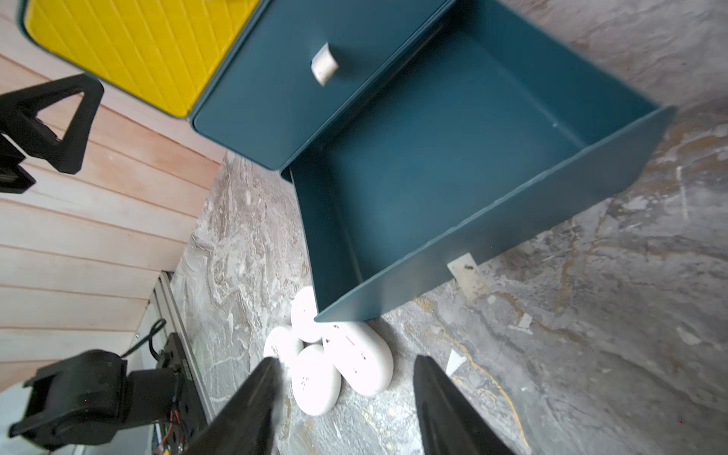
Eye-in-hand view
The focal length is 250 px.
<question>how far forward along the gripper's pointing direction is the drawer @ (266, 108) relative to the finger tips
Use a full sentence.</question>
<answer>Only counting the approach direction, the drawer @ (266, 108) is forward of the fingertip plane by 12.2 cm.</answer>
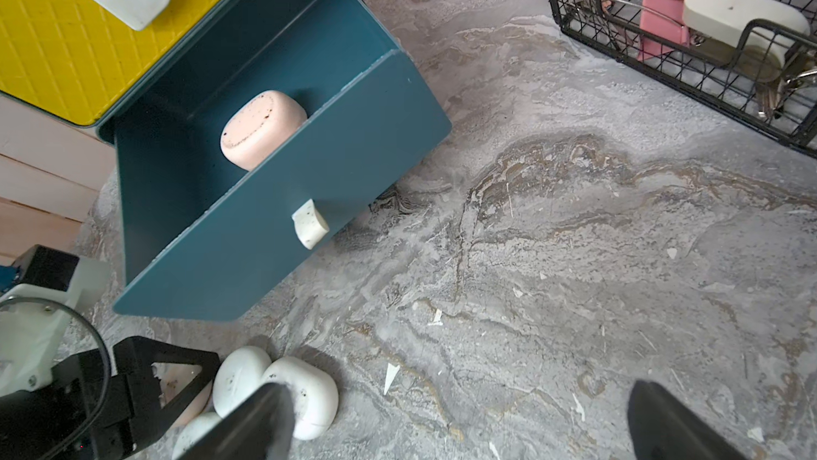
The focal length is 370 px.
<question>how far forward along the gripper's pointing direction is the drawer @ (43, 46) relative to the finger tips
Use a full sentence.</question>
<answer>Only counting the approach direction, the drawer @ (43, 46) is forward of the fingertip plane by 14.4 cm.</answer>
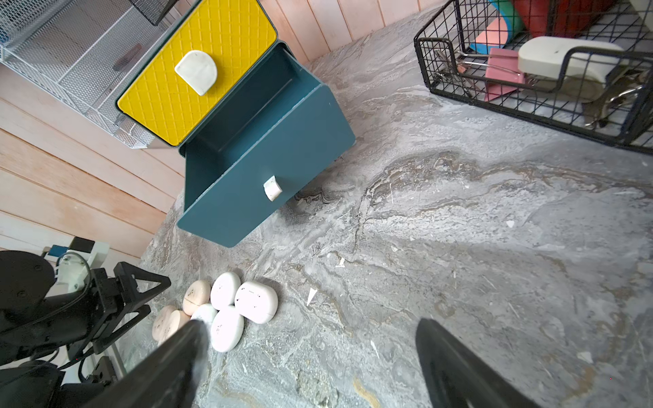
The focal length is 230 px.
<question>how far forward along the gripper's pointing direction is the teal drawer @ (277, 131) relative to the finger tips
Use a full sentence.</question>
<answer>Only counting the approach direction, the teal drawer @ (277, 131) is forward of the fingertip plane by 13.7 cm.</answer>
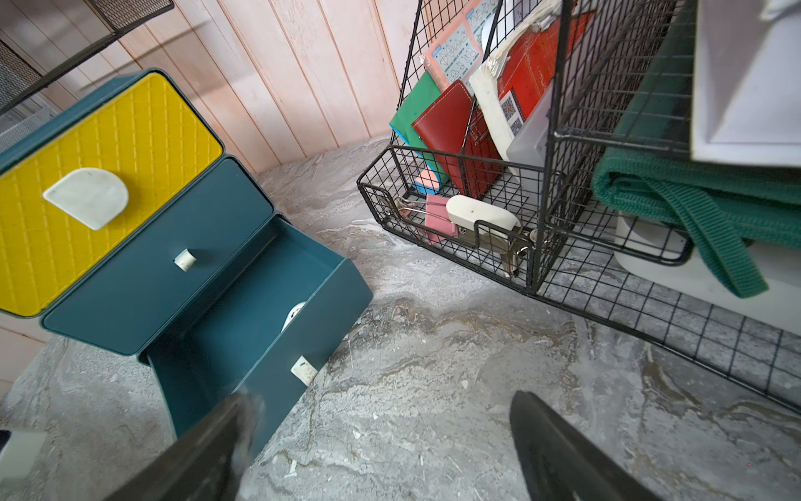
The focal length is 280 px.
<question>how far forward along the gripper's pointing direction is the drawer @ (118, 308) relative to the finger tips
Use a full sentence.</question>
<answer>Only counting the approach direction, the drawer @ (118, 308) is forward of the fingertip plane by 12.6 cm.</answer>
